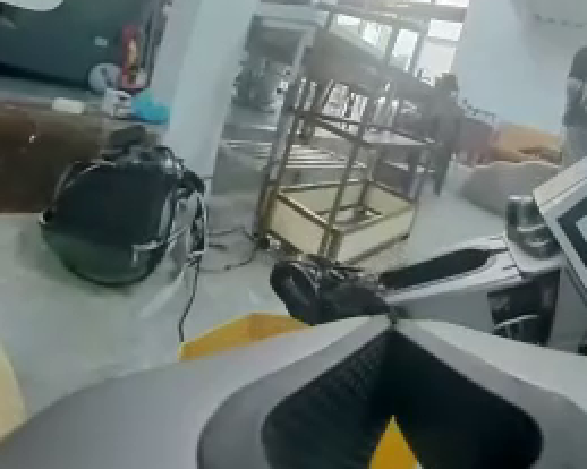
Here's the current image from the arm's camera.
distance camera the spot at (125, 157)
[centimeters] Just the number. 86.9
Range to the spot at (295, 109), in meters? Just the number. 1.087
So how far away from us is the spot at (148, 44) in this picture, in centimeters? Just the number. 139.1
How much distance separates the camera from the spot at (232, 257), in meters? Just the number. 1.114
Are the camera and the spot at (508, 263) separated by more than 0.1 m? Yes.
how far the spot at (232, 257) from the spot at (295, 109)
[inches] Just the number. 20.0
